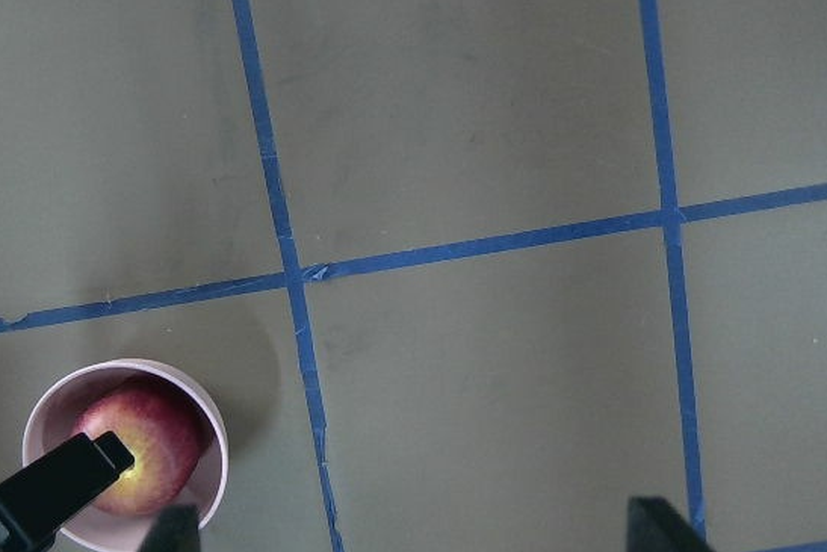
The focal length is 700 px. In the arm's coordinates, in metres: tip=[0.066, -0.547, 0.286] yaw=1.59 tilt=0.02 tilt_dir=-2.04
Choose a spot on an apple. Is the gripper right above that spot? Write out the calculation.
Apple: at (150, 413)
Where the gripper would land: (388, 315)
Gap right in the image ~ -0.137 m
Gap up in the image ~ -0.045 m
Image right, in the arm's axes = (cos(yaw), sin(yaw)) = (cos(1.59), sin(1.59)) = (-0.019, 1.000)
Image up, in the arm's axes = (-sin(yaw), cos(yaw)) = (-1.000, -0.019)
Move = gap right * image right + gap up * image up = -0.137 * (-0.019, 1.000) + (-0.045) * (-1.000, -0.019) = (0.048, -0.136) m
New position = tip + move = (0.066, -0.547) + (0.048, -0.136) = (0.114, -0.683) m
Distance to move = sqrt(0.048**2 + (-0.136)**2) = 0.144 m
Lined up (within 0.02 m)? 0.144 >= 0.02, so no
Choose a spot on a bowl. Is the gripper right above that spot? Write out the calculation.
Bowl: at (109, 534)
Where the gripper would land: (388, 315)
Gap right in the image ~ -0.168 m
Gap up in the image ~ -0.122 m
Image right, in the arm's axes = (cos(yaw), sin(yaw)) = (cos(1.59), sin(1.59)) = (-0.019, 1.000)
Image up, in the arm's axes = (-sin(yaw), cos(yaw)) = (-1.000, -0.019)
Move = gap right * image right + gap up * image up = -0.168 * (-0.019, 1.000) + (-0.122) * (-1.000, -0.019) = (0.125, -0.166) m
New position = tip + move = (0.066, -0.547) + (0.125, -0.166) = (0.191, -0.713) m
Distance to move = sqrt(0.125**2 + (-0.166)**2) = 0.208 m
Lined up (within 0.02 m)? 0.208 >= 0.02, so no
